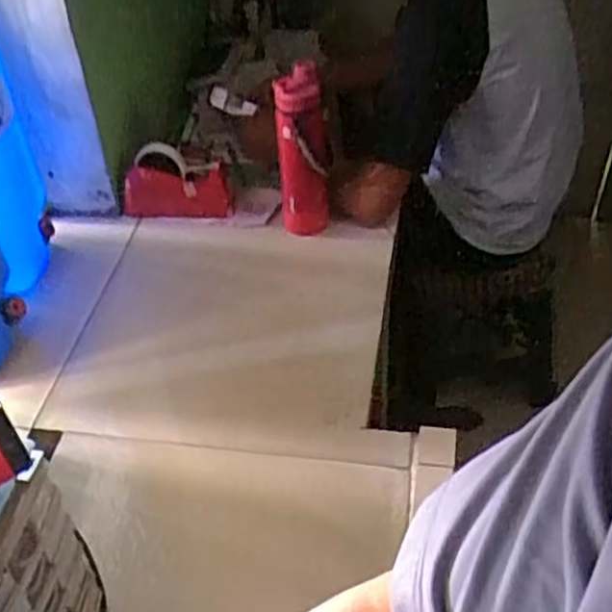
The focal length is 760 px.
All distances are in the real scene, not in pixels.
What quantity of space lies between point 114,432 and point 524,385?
122.3 centimetres

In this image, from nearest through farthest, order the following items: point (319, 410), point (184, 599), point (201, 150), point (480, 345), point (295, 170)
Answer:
point (184, 599)
point (319, 410)
point (295, 170)
point (201, 150)
point (480, 345)

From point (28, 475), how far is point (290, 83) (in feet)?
2.416

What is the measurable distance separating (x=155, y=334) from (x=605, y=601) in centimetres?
95.3

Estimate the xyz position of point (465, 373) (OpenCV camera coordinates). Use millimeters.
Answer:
(391, 170, 1888)

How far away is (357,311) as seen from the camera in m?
1.180

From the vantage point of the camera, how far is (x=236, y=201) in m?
1.366

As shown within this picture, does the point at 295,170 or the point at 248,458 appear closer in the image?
the point at 248,458

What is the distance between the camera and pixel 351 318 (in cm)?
117.3

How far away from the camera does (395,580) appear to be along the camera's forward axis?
1.190 feet

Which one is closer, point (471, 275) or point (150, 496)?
point (150, 496)

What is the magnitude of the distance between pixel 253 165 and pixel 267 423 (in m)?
0.690

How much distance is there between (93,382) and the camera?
1.089m

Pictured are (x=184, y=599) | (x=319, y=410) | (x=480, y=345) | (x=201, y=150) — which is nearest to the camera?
(x=184, y=599)

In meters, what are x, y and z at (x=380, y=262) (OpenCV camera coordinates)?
(0.121, -0.069, 1.268)

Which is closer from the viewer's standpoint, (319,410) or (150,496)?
(150,496)

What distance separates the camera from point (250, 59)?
179.9 cm

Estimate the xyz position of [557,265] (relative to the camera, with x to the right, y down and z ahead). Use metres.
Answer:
(0.549, -0.085, 1.714)

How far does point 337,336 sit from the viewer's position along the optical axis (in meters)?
1.146

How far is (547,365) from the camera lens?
1.925 meters

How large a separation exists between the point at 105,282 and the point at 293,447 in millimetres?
437

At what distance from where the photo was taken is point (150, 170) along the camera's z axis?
133.1cm

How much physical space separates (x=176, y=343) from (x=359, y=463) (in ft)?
1.136
